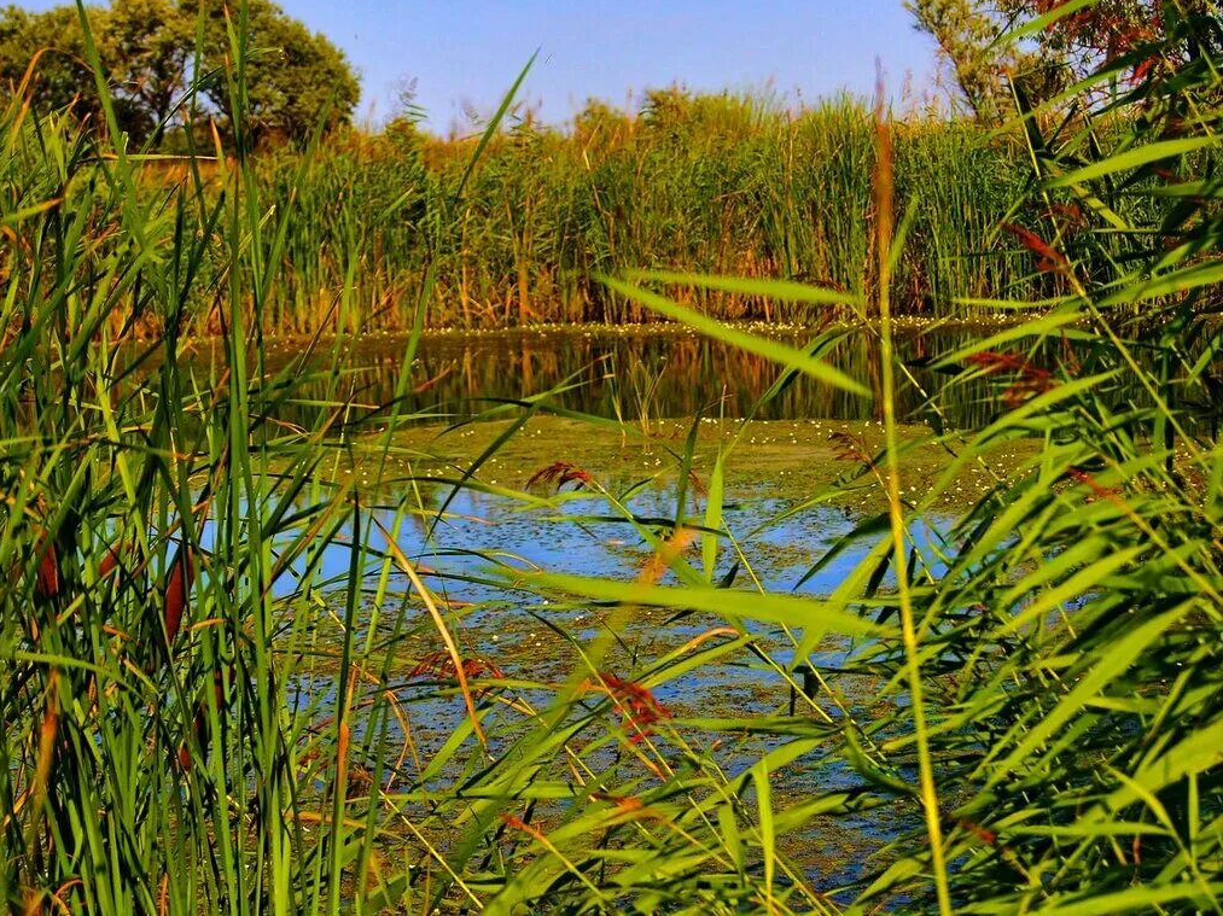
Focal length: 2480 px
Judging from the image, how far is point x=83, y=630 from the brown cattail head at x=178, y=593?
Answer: 0.5 feet.
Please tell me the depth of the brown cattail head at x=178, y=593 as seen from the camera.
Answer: 12.1 feet.
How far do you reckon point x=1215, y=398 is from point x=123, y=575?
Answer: 5.6 feet.
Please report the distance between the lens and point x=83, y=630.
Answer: 12.2 feet.
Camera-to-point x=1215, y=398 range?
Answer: 12.5 feet.
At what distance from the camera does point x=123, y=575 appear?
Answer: 12.2 feet.
